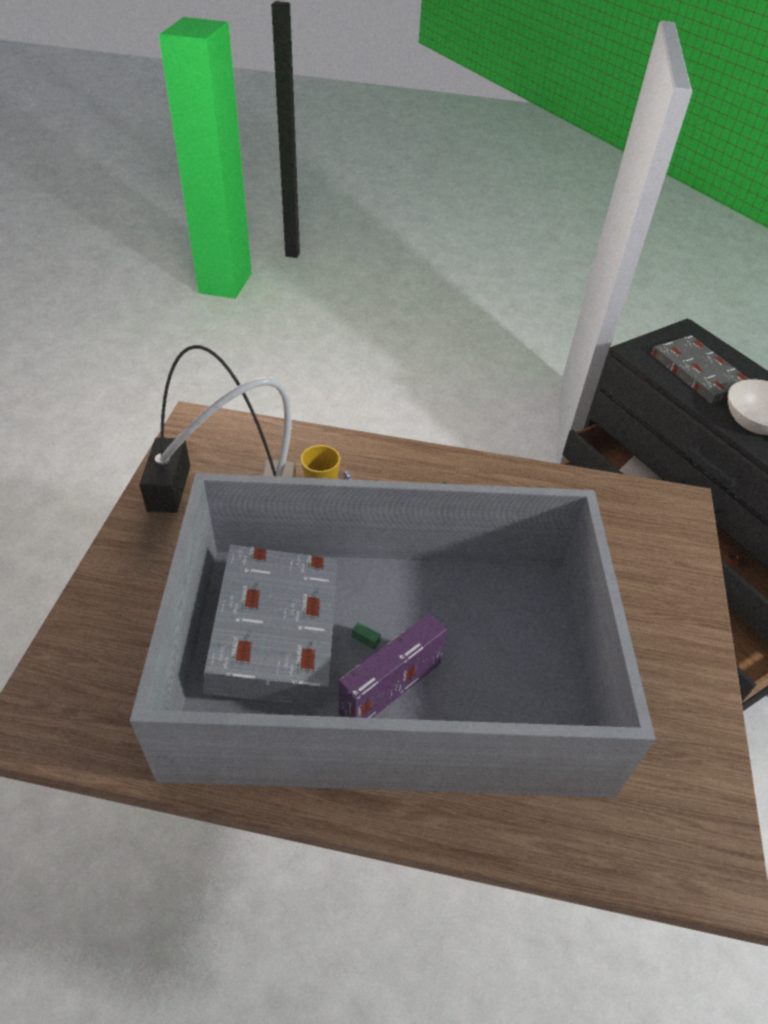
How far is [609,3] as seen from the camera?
158.09 inches

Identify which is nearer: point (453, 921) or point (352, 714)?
point (352, 714)

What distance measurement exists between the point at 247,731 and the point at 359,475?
61.2 centimetres

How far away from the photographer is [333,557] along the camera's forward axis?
1.231m

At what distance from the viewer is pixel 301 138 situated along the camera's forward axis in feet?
13.793

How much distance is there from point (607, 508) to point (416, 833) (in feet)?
2.224

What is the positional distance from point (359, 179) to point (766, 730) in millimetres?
3227

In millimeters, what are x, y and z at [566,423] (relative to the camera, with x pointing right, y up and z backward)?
(587, 284, -2400)

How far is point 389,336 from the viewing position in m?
2.934

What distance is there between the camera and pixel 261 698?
3.384 feet

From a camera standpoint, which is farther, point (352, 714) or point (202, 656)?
point (202, 656)

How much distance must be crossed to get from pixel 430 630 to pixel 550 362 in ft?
6.757

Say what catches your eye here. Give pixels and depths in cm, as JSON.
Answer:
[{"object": "box", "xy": [392, 670], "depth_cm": 98.7}]

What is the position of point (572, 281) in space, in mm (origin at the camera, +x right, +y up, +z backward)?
(829, 1014, -3282)

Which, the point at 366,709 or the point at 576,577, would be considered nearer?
the point at 366,709

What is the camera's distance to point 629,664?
92.4 centimetres

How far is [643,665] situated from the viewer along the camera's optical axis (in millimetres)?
1122

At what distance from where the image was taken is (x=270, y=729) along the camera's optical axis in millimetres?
854
